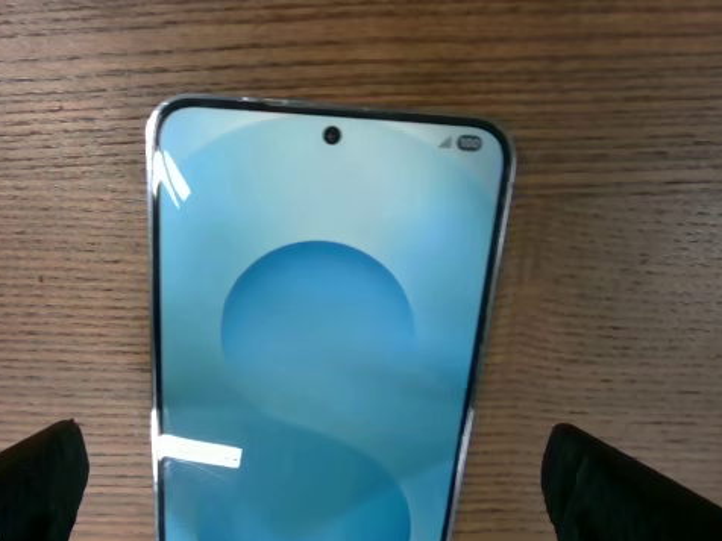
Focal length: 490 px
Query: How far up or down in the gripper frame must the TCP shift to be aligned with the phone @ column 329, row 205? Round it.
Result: up by 4 centimeters
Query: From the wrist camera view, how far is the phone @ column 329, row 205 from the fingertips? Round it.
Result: 5 centimeters
